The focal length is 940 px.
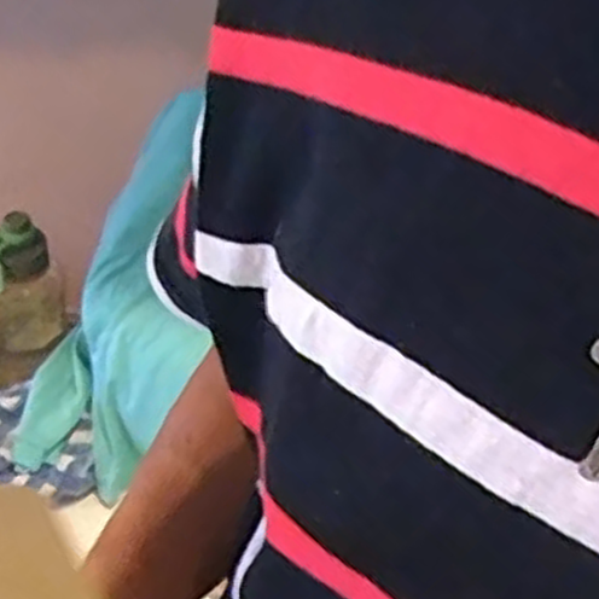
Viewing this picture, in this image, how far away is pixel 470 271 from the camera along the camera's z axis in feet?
0.613

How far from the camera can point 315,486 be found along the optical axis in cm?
26.5

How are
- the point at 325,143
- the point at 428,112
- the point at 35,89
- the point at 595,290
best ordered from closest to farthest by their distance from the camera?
the point at 595,290
the point at 428,112
the point at 325,143
the point at 35,89

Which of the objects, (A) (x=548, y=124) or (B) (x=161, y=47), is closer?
(A) (x=548, y=124)

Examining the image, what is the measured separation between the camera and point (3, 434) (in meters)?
1.037

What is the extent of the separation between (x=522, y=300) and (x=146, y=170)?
907mm

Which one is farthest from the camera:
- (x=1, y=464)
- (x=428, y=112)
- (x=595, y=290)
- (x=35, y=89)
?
(x=35, y=89)

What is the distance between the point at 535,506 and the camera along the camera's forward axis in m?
0.179

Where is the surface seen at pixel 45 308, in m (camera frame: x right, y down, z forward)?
(-0.309, 0.011, 1.129)

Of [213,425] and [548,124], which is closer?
[548,124]

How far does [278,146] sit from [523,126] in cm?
7.9

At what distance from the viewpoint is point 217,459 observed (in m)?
0.398

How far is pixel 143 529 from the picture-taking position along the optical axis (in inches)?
15.10

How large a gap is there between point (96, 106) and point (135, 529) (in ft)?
2.948

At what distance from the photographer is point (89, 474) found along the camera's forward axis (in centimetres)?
102.9

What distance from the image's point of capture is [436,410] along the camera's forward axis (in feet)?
0.629

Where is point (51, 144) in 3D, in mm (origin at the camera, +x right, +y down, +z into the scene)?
(-311, -192, 1180)

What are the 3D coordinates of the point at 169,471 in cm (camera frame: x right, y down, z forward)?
(-5.6, 7.4, 39.8)

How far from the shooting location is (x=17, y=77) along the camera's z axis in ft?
3.714

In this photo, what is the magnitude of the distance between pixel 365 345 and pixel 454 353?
0.023m

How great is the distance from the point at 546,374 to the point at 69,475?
90.6 cm
